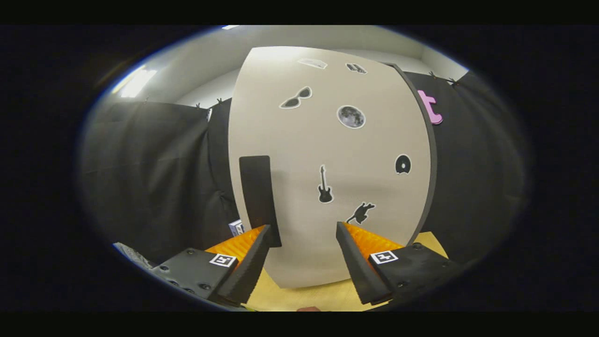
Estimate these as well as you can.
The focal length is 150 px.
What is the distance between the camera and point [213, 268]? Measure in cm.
6.0 centimeters
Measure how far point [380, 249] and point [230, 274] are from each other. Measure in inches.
4.0 inches
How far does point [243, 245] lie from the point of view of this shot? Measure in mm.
104 millimeters
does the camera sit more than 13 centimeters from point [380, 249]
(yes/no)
no
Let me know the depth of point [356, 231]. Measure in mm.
121 millimeters
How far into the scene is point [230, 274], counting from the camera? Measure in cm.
6.2 centimeters
